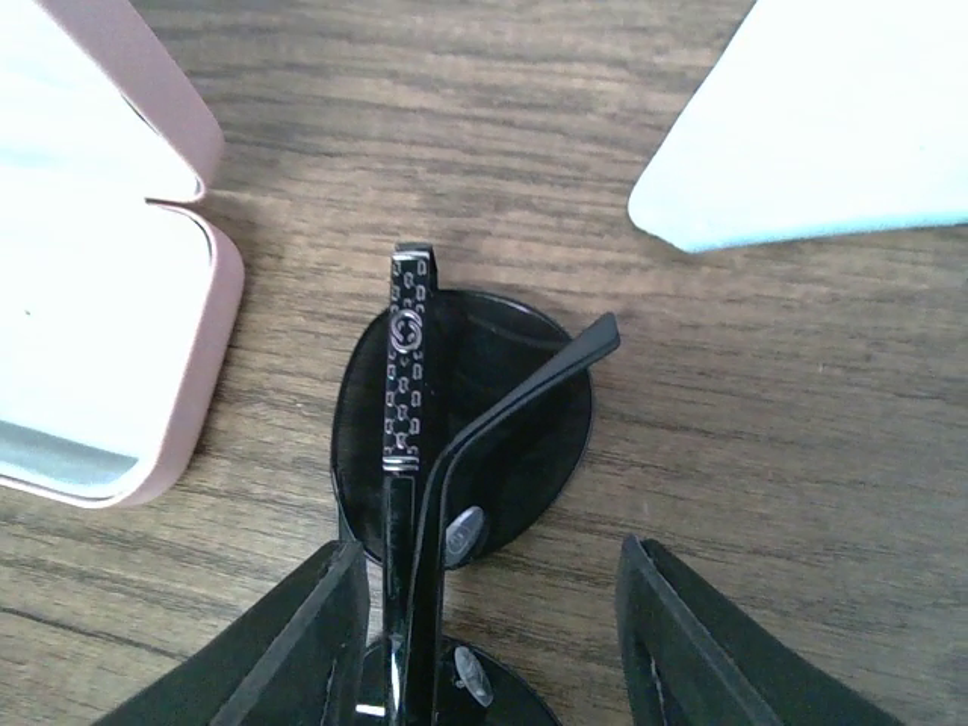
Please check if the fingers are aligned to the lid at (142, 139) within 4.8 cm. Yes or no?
No

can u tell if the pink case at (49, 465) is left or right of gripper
Left

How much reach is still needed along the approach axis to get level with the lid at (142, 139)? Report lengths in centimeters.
About 5.1 cm

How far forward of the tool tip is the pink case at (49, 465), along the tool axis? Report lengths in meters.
About 0.037 m

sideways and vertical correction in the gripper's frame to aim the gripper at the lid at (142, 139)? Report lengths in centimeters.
Left 7.0 cm, then up 6.2 cm

